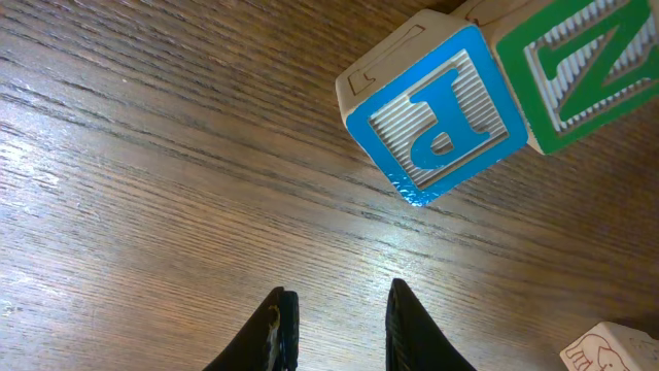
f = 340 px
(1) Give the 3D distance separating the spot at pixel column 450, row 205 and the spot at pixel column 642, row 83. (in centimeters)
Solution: Roughly 6.3 centimeters
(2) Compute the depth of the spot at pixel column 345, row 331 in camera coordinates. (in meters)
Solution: Roughly 0.154 meters
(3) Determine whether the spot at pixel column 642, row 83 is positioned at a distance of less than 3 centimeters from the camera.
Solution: Nope
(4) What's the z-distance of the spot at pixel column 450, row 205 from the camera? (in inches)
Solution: Roughly 4.6 inches
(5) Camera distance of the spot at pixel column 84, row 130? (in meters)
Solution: Roughly 0.099 meters
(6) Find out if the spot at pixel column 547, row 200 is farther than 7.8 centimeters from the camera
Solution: Yep
